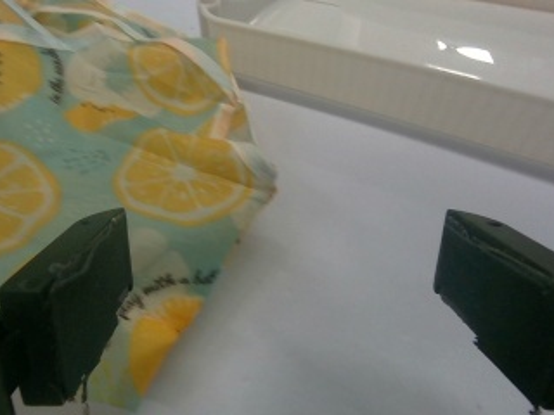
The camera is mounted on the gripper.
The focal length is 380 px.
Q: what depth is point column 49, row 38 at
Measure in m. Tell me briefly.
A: In camera coordinates, point column 49, row 38 has a depth of 0.159 metres.
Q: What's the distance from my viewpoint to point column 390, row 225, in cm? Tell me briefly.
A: In camera coordinates, point column 390, row 225 has a depth of 18.7 centimetres.
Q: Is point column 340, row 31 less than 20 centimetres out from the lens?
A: no
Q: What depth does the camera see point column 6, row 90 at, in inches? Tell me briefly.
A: From the viewpoint of this photo, point column 6, row 90 is 5.5 inches away.
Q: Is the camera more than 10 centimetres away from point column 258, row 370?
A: yes
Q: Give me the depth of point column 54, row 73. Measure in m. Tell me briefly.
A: Along the camera's viewing axis, point column 54, row 73 is 0.153 metres out.
